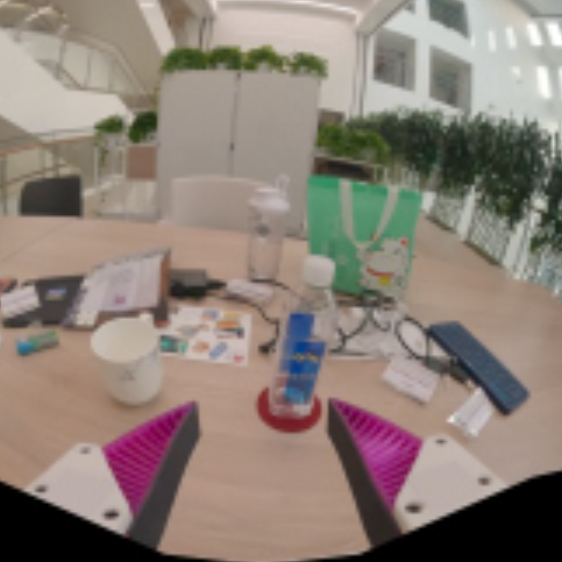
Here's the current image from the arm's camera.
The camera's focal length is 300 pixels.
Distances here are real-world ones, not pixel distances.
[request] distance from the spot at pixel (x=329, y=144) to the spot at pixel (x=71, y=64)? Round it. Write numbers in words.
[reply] Four hundred thirty-five centimetres.
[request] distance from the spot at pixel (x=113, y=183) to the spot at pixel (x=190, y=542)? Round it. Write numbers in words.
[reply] Three hundred eighty centimetres.
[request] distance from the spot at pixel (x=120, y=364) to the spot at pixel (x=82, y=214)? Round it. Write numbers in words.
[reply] One hundred forty-nine centimetres.
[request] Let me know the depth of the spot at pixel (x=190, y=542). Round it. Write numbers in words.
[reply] Twenty centimetres.
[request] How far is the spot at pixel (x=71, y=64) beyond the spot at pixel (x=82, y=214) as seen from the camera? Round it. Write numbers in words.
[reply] One hundred fifty-six centimetres.
